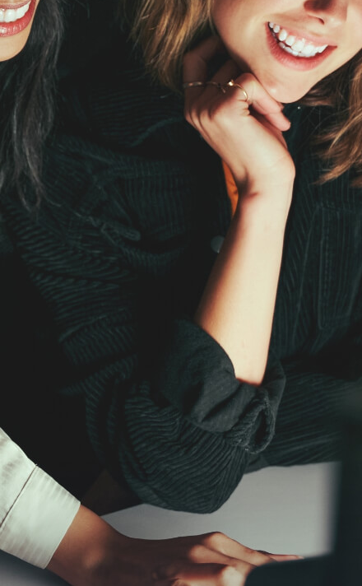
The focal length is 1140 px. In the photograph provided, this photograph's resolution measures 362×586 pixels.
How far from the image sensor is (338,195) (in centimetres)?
137

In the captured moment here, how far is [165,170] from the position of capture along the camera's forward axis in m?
1.37

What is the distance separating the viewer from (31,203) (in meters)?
1.32

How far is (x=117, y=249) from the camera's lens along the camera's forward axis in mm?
1334

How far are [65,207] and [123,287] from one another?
0.12 meters

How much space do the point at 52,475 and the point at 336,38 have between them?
637 millimetres

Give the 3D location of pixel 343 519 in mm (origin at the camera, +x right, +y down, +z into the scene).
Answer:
(59, 82, 420)

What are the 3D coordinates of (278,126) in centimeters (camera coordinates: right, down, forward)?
(12, -20, 133)

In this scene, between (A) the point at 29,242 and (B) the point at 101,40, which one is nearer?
(A) the point at 29,242

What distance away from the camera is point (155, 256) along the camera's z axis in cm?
135

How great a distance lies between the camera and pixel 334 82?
140 centimetres

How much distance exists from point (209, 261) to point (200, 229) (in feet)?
0.14

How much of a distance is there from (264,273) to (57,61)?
41 centimetres

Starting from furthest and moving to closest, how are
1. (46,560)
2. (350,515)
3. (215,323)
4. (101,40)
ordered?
(101,40), (215,323), (46,560), (350,515)

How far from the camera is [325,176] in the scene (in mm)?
1363

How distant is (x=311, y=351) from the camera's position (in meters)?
1.39

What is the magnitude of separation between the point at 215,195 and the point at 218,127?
0.42 ft

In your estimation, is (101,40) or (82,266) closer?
(82,266)

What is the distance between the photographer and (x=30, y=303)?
1.39m

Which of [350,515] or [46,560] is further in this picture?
[46,560]

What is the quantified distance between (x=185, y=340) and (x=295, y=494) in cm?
19

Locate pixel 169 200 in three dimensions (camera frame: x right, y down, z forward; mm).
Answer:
(-14, -113, 1380)

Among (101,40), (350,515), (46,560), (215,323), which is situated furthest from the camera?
(101,40)
